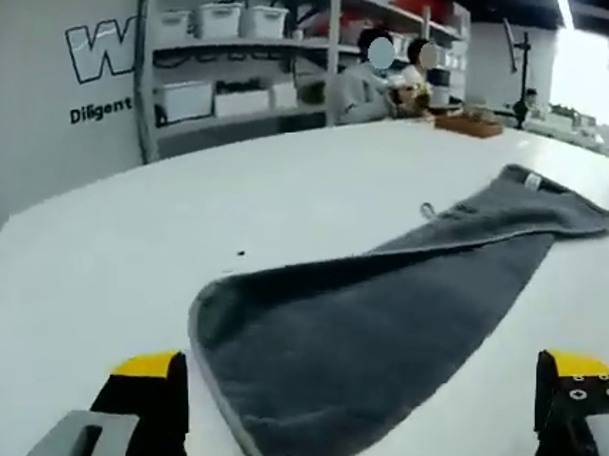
For my depth test, please say which of the grey towel at [370, 324] and the white table at [110, 267] is the farther object. the white table
How distant is the white table at [110, 267] from the grey towel at [370, 324]? I need it in m. 0.326 metres
Quick one: how much further out is the spot at pixel [150, 307] than the spot at pixel [539, 327]? I need it in m. 0.063 metres
How much further from the lens than the spot at pixel [351, 372] is the spot at pixel [564, 252]? I need it in m. 0.114 metres
